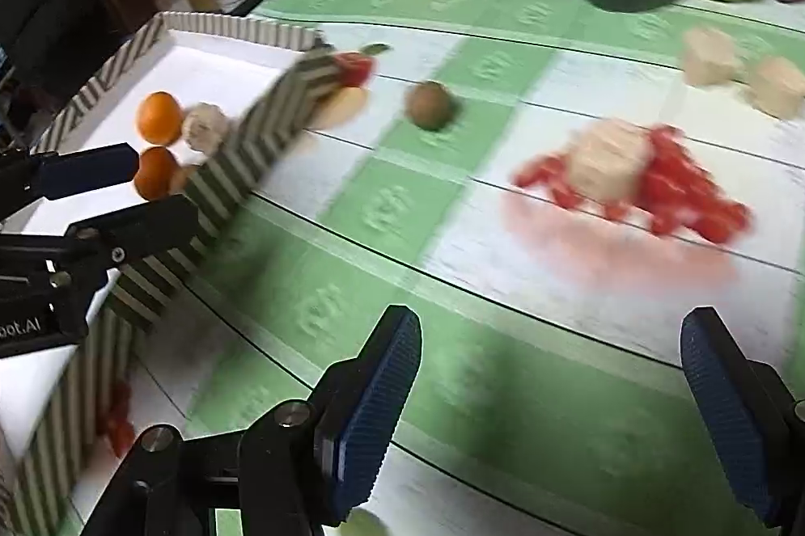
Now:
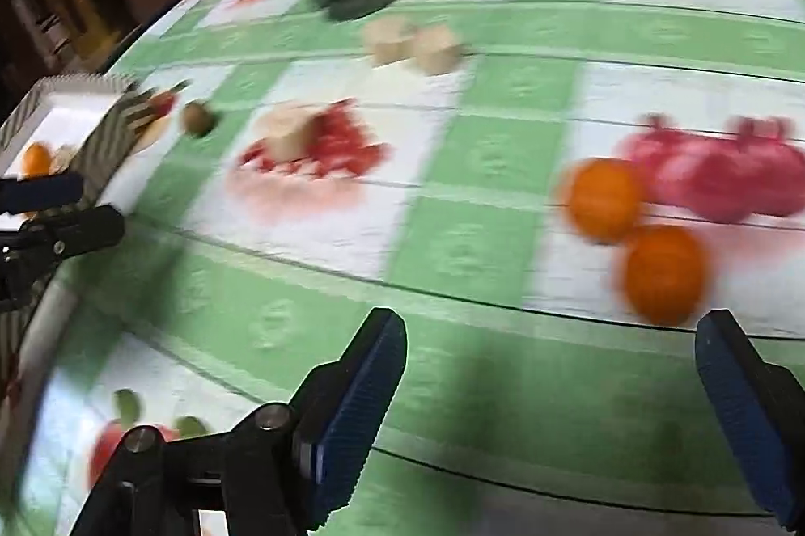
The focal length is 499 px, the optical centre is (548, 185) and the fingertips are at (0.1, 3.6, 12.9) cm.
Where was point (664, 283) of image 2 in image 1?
out of view
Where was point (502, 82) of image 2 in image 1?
out of view
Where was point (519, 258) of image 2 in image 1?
out of view
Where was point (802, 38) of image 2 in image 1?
out of view
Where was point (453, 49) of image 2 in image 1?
[803, 92]
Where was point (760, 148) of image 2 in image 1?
out of view
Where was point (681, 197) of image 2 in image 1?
out of view
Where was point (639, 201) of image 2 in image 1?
out of view
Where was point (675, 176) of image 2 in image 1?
out of view
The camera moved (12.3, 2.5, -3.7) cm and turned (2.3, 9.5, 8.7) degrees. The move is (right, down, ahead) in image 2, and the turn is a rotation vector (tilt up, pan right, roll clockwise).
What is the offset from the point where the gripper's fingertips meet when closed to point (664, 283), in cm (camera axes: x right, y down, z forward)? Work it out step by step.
Same point in image 1: out of view, so can't triangulate
Estimated depth ≈ 14.5 cm
Right of the camera ≈ 3.5 cm
Down from the camera ≈ 3.0 cm
From the fingertips = (right, down, depth) − fingertips = (3.5, 3.0, 14.5) − (0.1, 3.6, 12.9) = (3.4, -0.6, 1.6) cm
Would closing now pinch that exact spot? no
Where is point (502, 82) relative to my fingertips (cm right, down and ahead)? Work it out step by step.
Same point in image 1: out of view, so can't triangulate
Estimated depth ≈ 25.0 cm
Right of the camera ≈ -2.4 cm
Down from the camera ≈ -5.3 cm
From the fingertips = (right, down, depth) − fingertips = (-2.4, -5.3, 25.0) − (0.1, 3.6, 12.9) = (-2.5, -8.9, 12.1) cm
Would closing now pinch that exact spot? no
